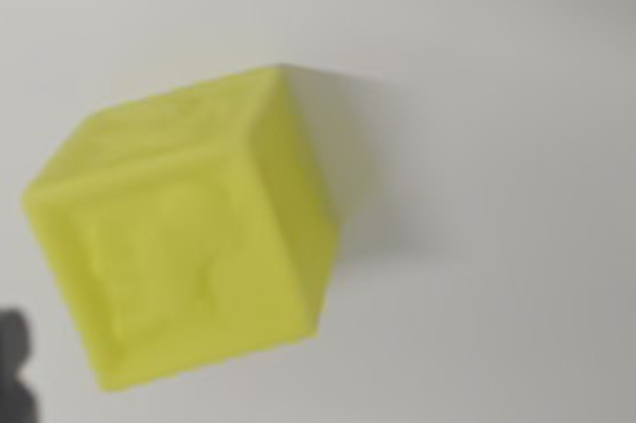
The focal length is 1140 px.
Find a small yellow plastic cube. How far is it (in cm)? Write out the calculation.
Position in the image: (180, 212)
Edge pixels: (53, 265), (321, 191)
Size in the image = √((321 - 53)² + (265 - 191)²) = 278 px
Actual size ≈ 7.0 cm
Depth = focal length × actual size / size in the image = 1140 × 7.0 / 278 = 28.7 cm
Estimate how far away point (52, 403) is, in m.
0.334
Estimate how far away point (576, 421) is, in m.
0.340
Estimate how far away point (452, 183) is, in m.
0.318
